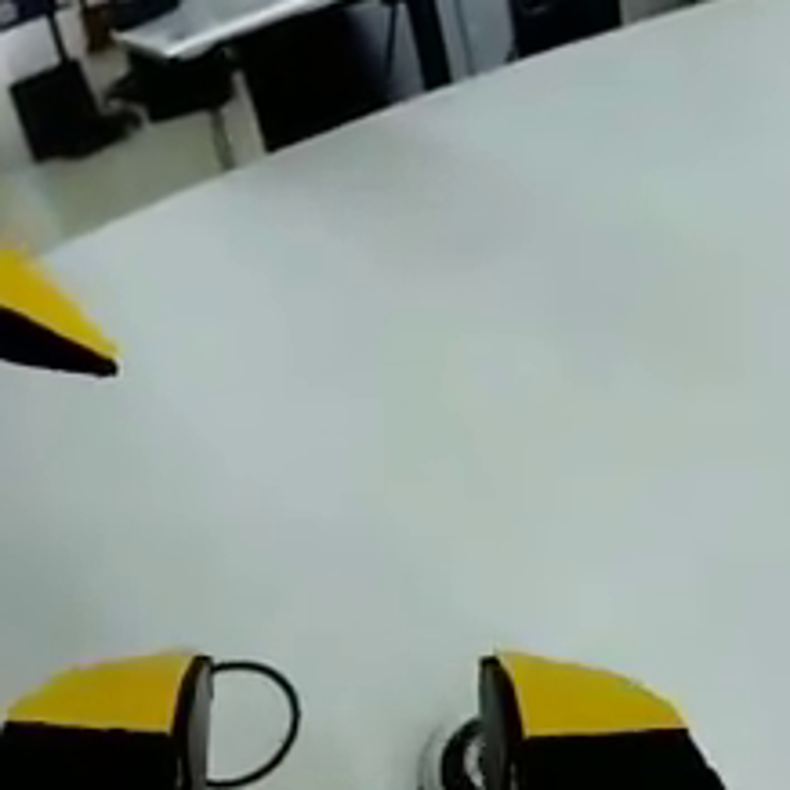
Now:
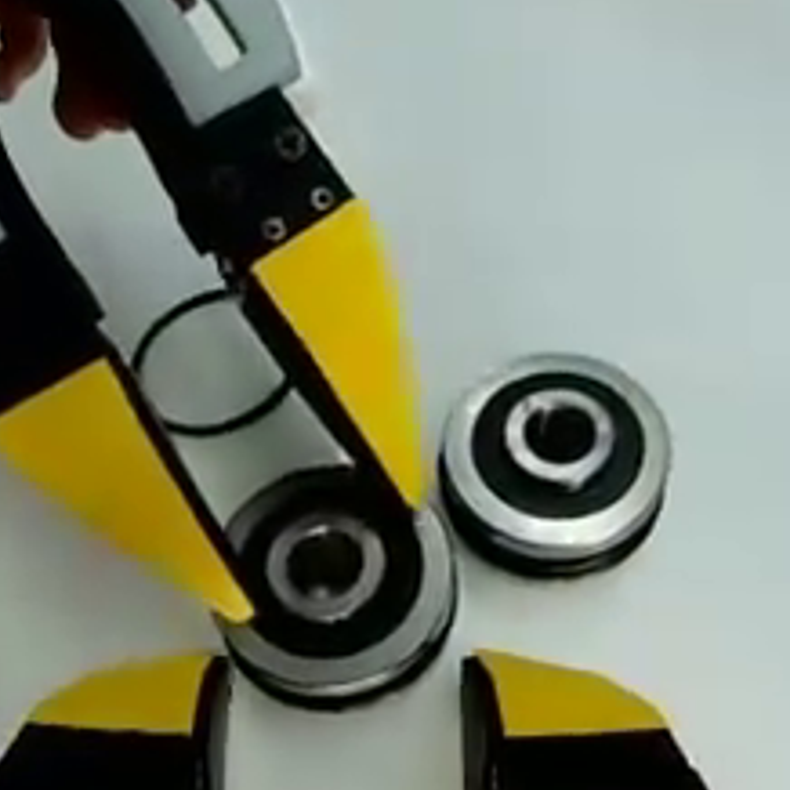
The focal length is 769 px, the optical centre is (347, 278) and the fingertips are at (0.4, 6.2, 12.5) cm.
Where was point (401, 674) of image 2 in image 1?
out of view
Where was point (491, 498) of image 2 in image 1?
out of view
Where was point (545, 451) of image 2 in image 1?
[491, 769]
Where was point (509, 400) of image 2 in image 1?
[463, 738]
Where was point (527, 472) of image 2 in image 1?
out of view
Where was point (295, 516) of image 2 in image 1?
out of view
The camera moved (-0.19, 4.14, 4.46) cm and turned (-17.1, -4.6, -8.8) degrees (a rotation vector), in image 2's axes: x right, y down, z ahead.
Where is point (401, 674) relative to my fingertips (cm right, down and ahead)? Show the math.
In image 1: out of view, so can't triangulate
Depth by eye ≈ 11.7 cm
Right of the camera ≈ 0.9 cm
Down from the camera ≈ 6.7 cm
From the fingertips = (right, down, depth) - fingertips = (0.9, 6.7, 11.7) - (0.4, 6.2, 12.5) = (0.5, 0.5, -0.8) cm
Is that point where the fingertips would close? yes
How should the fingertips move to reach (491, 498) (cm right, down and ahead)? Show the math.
In image 1: out of view, so can't triangulate
Depth by eye ≈ 13.1 cm
Right of the camera ≈ 2.5 cm
Down from the camera ≈ 3.9 cm
From the fingertips = (right, down, depth) - fingertips = (2.5, 3.9, 13.1) - (0.4, 6.2, 12.5) = (2.1, -2.3, 0.6) cm
Is that point where the fingertips would close? no
